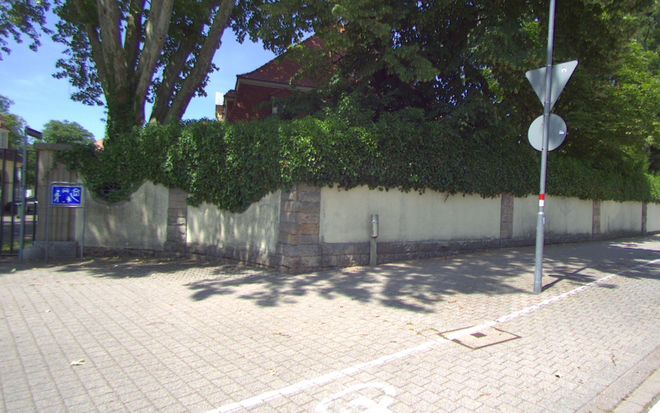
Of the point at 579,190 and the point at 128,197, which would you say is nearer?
the point at 128,197

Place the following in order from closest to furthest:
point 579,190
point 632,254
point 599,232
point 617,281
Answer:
point 617,281 → point 632,254 → point 579,190 → point 599,232

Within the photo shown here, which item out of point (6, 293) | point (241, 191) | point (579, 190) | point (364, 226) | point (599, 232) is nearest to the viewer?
point (6, 293)

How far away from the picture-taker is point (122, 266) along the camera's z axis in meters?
9.14

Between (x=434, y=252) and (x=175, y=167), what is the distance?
674 cm

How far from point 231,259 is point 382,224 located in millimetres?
3663

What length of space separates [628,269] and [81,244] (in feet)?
42.9

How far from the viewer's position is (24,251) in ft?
34.5

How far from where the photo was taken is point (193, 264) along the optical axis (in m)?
9.50

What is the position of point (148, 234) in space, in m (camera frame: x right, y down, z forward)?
(-4.76, 0.69, 11.01)

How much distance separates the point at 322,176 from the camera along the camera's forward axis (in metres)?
8.26

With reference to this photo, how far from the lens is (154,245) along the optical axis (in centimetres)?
1097

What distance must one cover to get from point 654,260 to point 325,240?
27.0ft

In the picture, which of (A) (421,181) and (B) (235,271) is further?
(A) (421,181)

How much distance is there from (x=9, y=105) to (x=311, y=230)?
159ft

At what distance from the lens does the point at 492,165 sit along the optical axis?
10.7m

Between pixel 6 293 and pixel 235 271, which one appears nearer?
pixel 6 293

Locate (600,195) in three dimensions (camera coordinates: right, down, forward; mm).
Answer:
(9784, -391, 14610)

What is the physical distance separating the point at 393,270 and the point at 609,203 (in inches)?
473

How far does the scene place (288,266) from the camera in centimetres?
825

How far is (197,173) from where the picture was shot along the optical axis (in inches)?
404

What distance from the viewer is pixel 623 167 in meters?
16.1

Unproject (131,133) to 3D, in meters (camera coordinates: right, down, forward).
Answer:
(-5.35, -1.91, 11.36)
